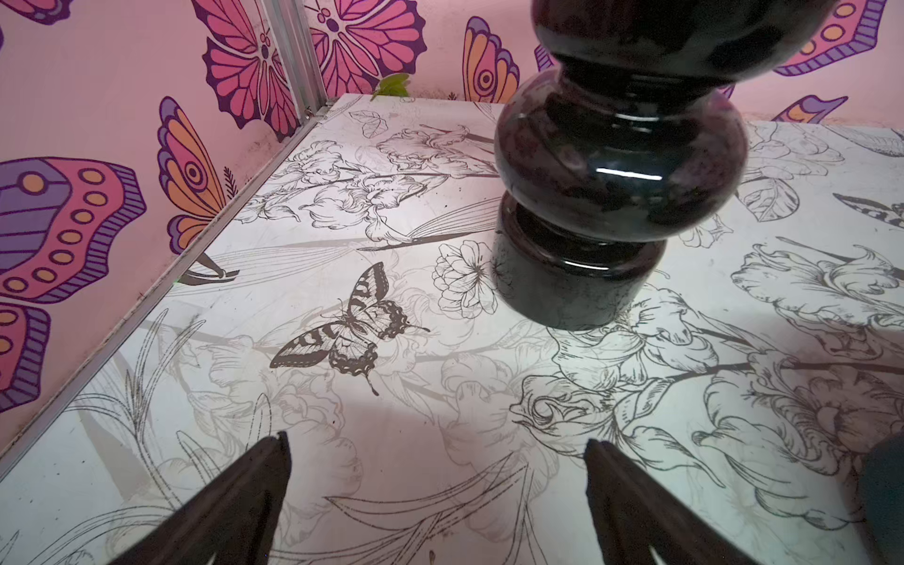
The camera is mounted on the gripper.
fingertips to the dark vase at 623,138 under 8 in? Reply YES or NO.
YES
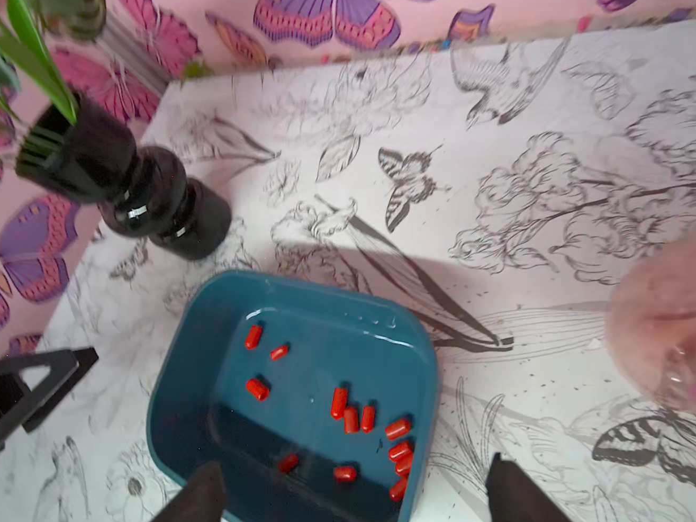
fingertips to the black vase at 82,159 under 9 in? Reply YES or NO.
NO
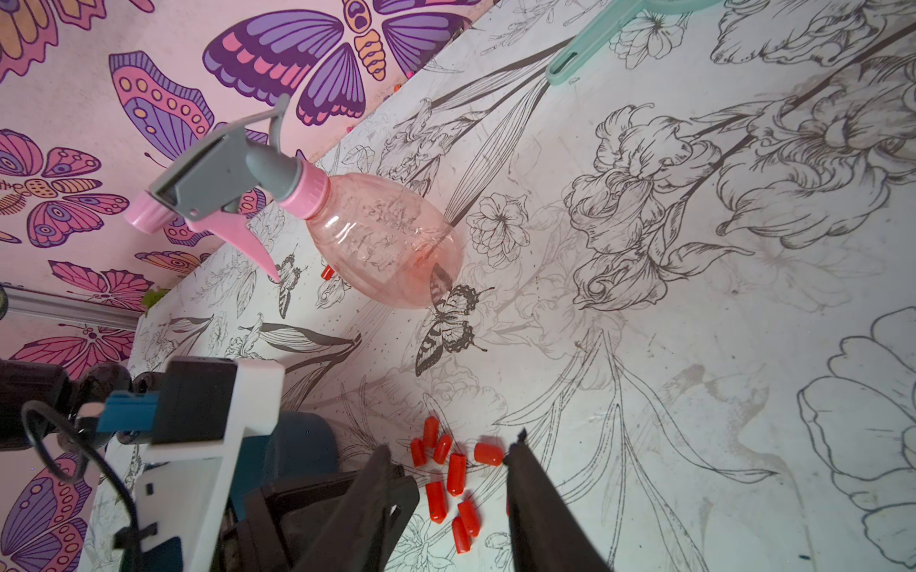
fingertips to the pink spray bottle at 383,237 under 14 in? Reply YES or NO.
YES
